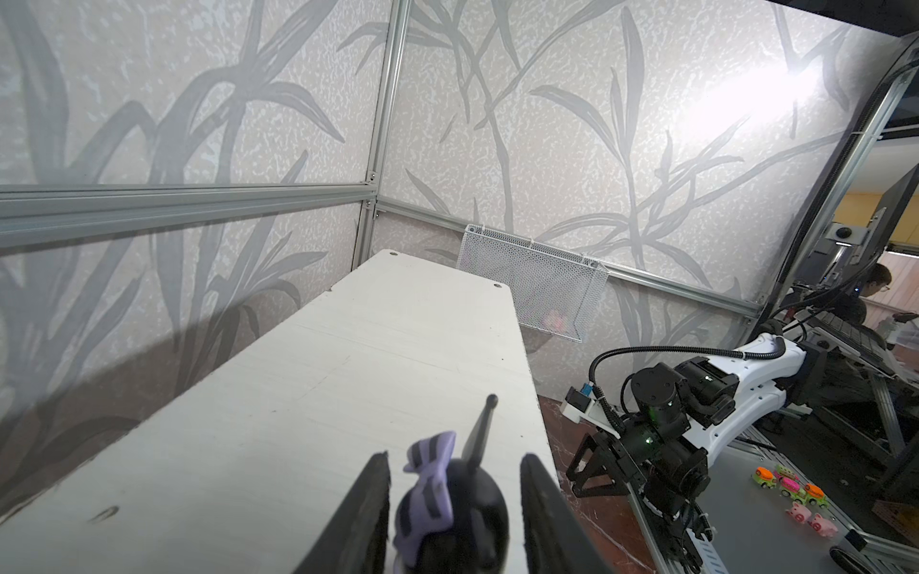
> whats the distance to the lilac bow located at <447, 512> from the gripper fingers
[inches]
Around 0.7 in
